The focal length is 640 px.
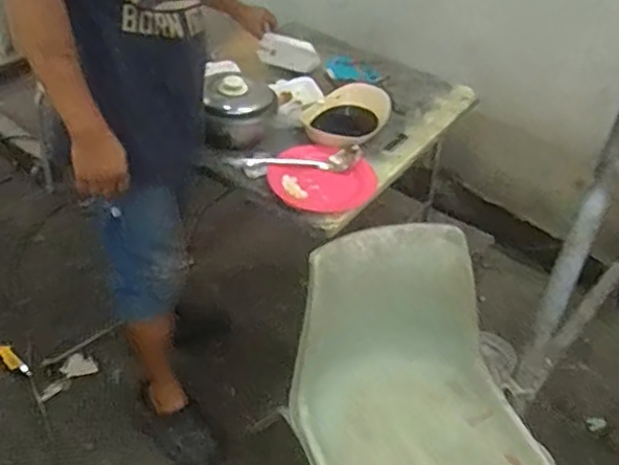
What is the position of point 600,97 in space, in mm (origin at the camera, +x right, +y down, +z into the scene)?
(940, -434, 2063)

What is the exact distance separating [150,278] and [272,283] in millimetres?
726

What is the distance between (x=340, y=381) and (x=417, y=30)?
153.2cm

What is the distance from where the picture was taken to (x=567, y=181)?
88.04 inches

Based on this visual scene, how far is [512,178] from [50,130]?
1.662m

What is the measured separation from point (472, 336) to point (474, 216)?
112.6 centimetres

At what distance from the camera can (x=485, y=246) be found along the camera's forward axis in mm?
2236

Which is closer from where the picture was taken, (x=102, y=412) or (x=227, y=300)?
(x=102, y=412)

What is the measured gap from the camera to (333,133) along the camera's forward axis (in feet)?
5.267

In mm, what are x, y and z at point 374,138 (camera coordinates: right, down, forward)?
(162, -232, 1583)

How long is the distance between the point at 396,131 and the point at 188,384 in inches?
33.39

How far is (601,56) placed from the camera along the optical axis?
79.52 inches

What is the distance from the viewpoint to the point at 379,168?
5.042 feet

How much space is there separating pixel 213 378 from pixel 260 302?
325 millimetres

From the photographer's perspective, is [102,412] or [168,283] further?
[102,412]

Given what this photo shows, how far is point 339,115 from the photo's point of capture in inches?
65.20

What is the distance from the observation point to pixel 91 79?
1.155 metres

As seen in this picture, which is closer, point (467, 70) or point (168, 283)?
point (168, 283)

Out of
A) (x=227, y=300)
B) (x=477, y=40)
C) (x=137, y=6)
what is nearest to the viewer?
(x=137, y=6)

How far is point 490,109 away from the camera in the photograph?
2.286m

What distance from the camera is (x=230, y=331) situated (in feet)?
6.107

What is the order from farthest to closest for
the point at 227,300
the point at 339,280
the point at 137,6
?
1. the point at 227,300
2. the point at 339,280
3. the point at 137,6

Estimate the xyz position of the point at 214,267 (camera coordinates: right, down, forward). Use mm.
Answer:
(-317, 117, 2144)
